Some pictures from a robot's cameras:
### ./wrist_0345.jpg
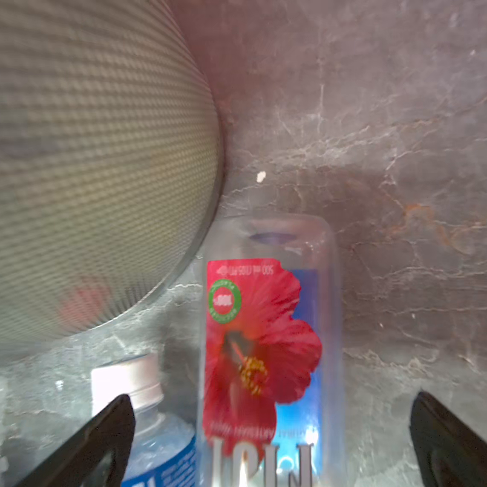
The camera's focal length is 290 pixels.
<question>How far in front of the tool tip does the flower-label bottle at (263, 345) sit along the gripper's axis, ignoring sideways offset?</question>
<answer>1.9 cm</answer>
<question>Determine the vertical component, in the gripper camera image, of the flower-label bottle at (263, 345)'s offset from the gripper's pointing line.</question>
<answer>1.0 cm up</answer>
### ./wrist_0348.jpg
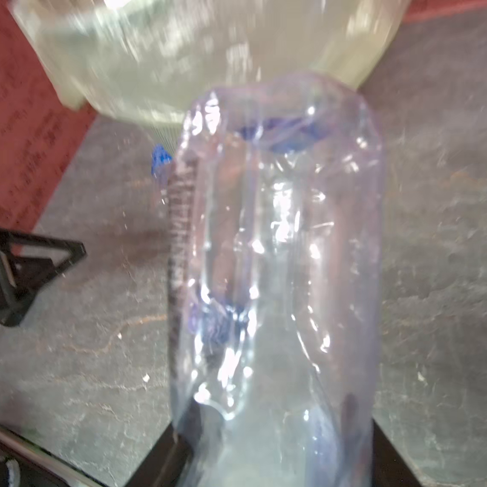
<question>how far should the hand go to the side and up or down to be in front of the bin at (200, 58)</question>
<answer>3.9 cm left; 10.6 cm up</answer>
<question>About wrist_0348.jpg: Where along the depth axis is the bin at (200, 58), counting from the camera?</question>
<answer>15.8 cm</answer>
